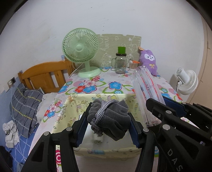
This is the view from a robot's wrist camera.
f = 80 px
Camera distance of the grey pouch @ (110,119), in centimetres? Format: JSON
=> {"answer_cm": 9.0}
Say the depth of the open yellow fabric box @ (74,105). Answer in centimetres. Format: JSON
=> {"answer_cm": 23.5}
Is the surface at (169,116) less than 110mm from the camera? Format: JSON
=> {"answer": true}
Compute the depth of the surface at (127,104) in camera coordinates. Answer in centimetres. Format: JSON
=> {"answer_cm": 23.4}
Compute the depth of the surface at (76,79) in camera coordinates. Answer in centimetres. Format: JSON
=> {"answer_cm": 51.8}
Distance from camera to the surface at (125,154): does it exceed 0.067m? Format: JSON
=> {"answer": true}
